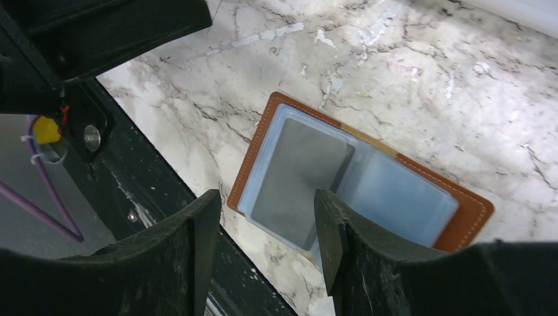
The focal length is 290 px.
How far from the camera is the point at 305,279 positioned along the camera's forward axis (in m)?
0.225

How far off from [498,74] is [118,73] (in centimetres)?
32.8

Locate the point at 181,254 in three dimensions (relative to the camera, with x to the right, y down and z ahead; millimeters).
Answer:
(-31, 29, 88)

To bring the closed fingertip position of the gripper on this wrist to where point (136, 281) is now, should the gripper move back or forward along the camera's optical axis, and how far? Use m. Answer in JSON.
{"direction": "back", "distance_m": 0.089}

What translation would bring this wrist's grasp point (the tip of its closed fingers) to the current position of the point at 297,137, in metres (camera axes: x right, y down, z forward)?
(0.018, -0.034, 0.056)

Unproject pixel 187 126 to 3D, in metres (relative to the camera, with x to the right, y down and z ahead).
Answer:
(-0.087, -0.031, 0.264)

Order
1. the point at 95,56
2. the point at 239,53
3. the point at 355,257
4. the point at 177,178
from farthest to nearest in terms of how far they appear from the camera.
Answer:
1. the point at 177,178
2. the point at 239,53
3. the point at 95,56
4. the point at 355,257

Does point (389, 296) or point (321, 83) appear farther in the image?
point (321, 83)

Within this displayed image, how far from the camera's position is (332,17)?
0.639ft

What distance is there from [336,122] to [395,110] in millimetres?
39

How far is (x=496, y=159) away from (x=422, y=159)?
38mm

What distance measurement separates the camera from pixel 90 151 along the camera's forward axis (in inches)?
12.80

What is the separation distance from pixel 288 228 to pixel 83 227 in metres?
0.289

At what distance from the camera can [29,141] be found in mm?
386

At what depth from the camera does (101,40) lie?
0.132 metres

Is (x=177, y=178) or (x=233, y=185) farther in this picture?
(x=177, y=178)

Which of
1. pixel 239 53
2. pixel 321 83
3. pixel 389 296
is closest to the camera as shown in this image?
pixel 389 296

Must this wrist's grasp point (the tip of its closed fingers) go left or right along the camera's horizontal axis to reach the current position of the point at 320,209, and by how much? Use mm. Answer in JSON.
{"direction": "right", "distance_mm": 26}

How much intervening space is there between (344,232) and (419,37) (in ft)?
0.469

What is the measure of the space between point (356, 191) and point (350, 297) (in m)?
0.110

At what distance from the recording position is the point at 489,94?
160 mm

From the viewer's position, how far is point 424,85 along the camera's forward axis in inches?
6.86

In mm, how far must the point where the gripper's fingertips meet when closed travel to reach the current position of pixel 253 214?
84

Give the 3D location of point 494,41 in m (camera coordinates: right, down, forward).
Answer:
(0.119, -0.066, 0.157)

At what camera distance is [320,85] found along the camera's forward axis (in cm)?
20.4

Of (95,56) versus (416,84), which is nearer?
(95,56)

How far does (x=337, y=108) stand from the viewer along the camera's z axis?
0.656 ft
